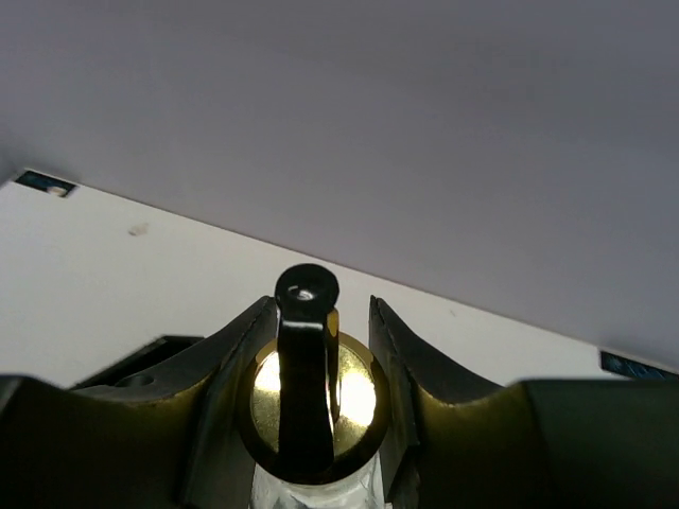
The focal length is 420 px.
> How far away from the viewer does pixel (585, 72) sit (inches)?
13.6 inches
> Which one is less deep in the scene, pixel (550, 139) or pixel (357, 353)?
Pixel (357, 353)
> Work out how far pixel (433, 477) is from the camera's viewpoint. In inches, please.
2.5 inches
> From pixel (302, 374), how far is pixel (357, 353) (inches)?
0.8 inches
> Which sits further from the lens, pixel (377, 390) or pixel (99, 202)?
Pixel (99, 202)
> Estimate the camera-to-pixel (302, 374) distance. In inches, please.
3.6 inches
